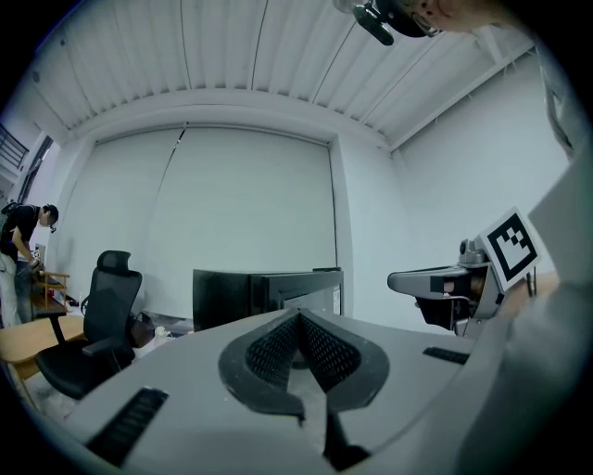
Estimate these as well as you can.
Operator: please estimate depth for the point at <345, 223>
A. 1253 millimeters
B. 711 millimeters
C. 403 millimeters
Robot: A
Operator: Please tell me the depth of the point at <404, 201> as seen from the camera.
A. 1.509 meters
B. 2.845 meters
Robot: A
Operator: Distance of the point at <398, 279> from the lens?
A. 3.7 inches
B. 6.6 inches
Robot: B
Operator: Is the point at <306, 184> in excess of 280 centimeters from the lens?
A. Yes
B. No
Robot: B
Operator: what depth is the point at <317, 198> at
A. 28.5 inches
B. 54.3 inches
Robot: B
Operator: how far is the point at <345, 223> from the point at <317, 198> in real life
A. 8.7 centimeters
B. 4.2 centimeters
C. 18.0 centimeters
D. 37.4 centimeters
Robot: D
